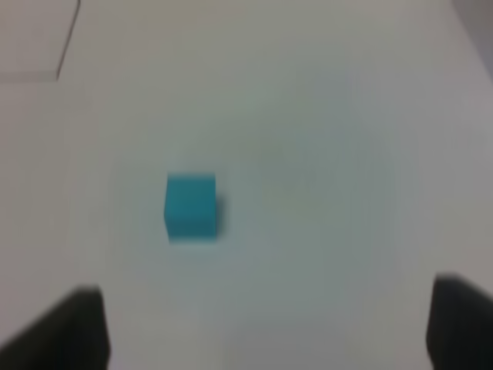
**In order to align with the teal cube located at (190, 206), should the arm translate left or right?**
Left!

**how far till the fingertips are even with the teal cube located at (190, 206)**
20.3 centimeters along the approach axis.

